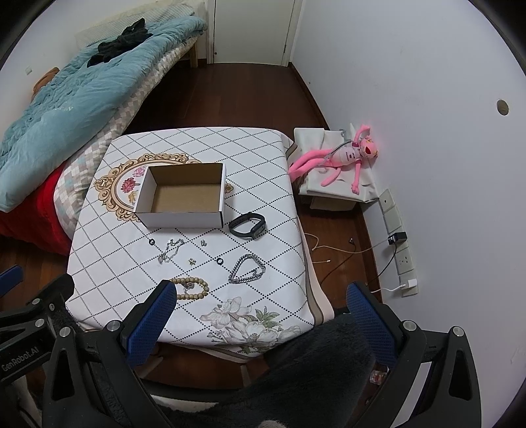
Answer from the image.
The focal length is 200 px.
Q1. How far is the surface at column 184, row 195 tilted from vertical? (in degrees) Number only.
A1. 88

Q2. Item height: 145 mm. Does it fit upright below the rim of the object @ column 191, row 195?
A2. Nope.

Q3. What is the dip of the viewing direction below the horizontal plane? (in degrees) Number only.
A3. 60

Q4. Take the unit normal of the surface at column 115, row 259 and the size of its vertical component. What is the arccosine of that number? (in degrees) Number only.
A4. 0

